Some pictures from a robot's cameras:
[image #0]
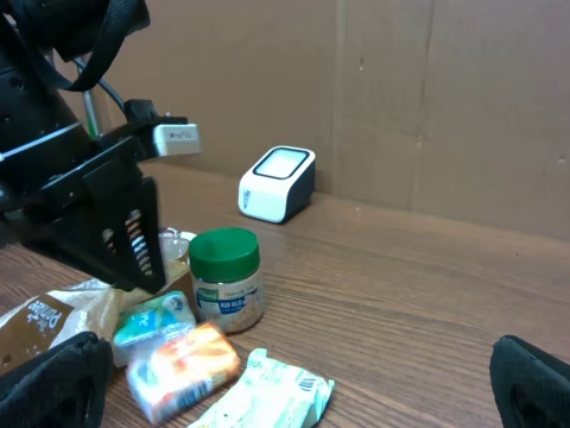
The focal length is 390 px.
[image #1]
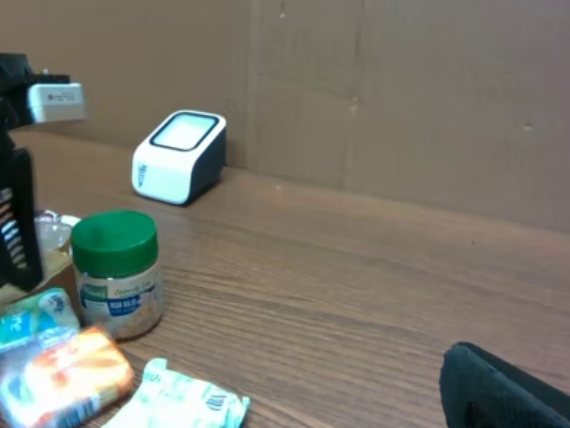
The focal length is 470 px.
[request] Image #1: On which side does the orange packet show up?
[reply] left
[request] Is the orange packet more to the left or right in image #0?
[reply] left
